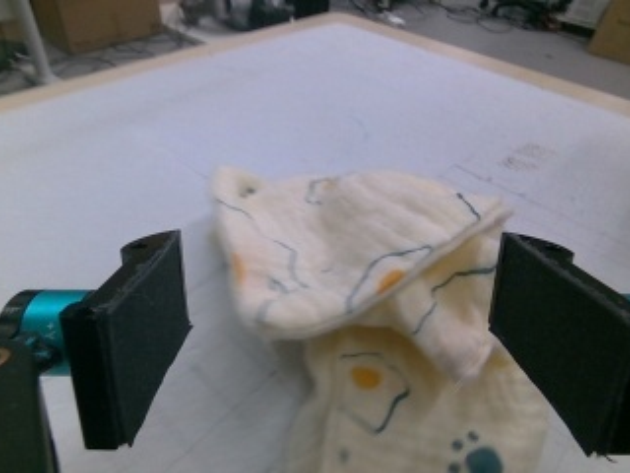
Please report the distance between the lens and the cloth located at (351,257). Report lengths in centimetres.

about 14.2 centimetres

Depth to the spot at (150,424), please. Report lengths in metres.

about 0.149 metres

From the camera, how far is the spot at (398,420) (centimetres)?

about 12.7 centimetres

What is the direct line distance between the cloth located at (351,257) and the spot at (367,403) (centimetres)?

about 4.5 centimetres

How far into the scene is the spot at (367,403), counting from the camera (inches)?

about 5.1 inches

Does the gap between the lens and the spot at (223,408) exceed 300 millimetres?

no

